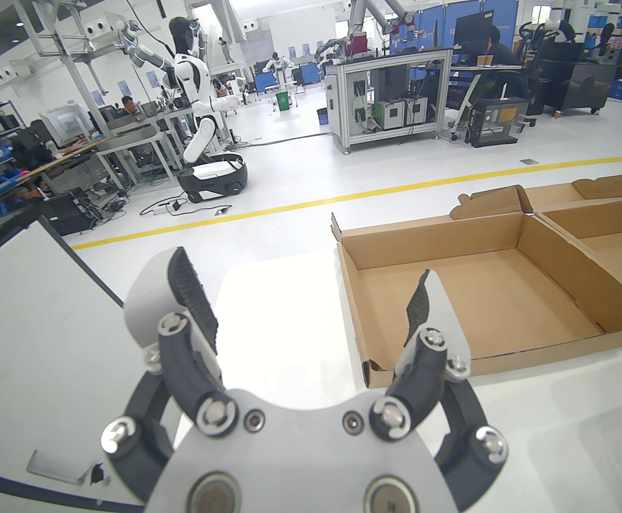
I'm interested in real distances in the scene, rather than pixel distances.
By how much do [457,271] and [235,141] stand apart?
174.75 inches

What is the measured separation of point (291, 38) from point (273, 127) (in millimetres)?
2571

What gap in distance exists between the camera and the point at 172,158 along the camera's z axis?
321.2cm

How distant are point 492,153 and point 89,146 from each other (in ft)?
15.343

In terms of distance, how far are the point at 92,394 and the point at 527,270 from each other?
2.580 feet

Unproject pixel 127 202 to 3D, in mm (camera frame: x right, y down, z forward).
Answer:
(-2352, -769, 3008)

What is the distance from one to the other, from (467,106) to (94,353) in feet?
12.026

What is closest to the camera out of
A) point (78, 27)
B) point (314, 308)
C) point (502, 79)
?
point (314, 308)

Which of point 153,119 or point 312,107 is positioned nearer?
point 153,119

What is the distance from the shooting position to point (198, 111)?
204.1 cm

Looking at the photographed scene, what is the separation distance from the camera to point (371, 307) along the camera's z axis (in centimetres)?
35.8

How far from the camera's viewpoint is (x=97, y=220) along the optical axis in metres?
2.734

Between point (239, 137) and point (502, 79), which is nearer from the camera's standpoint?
point (502, 79)

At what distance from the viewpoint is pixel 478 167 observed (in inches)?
81.77

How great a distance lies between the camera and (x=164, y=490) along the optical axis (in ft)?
0.149

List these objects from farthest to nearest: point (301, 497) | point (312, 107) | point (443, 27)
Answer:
point (312, 107) > point (443, 27) > point (301, 497)

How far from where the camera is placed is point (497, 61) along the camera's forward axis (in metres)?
2.242

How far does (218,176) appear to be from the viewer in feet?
7.653

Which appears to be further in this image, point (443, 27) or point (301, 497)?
point (443, 27)

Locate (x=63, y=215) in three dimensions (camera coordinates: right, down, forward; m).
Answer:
(-2.753, -0.503, 2.487)

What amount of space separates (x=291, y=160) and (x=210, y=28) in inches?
143.59

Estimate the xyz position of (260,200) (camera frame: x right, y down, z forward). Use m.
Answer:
(-0.426, -0.582, 2.291)

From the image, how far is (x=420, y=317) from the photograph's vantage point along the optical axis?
0.103 metres
